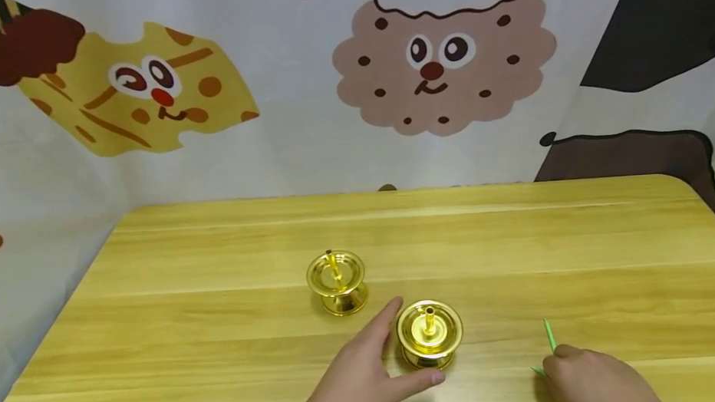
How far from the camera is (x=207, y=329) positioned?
0.501m

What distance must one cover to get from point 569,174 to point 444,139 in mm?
253

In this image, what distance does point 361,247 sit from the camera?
56.7 centimetres

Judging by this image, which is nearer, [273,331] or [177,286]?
[273,331]

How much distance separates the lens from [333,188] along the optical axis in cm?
65.3

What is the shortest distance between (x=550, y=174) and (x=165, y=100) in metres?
0.606

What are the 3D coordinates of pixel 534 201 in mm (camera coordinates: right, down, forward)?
(305, 0, 590)

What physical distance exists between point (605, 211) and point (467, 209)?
231mm

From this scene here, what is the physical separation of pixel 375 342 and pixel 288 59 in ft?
1.186

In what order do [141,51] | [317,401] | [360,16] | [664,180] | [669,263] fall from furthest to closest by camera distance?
[664,180]
[669,263]
[141,51]
[360,16]
[317,401]

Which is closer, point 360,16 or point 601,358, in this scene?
point 601,358

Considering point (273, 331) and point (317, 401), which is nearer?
point (317, 401)

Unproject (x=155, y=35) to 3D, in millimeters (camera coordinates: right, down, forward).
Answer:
(-216, -198, 424)

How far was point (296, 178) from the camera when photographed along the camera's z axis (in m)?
0.629

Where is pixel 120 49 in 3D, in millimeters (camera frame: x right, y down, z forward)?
(-262, -186, 442)

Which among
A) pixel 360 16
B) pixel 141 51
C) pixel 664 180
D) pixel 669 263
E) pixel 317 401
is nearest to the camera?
pixel 317 401

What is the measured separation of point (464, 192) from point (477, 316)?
248 mm

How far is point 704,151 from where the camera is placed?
537 mm

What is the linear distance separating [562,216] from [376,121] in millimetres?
351

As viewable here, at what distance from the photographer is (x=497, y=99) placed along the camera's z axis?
47.9 centimetres

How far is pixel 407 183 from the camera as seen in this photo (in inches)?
25.16

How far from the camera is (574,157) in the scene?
58.8 cm

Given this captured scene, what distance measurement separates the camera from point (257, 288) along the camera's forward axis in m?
0.542
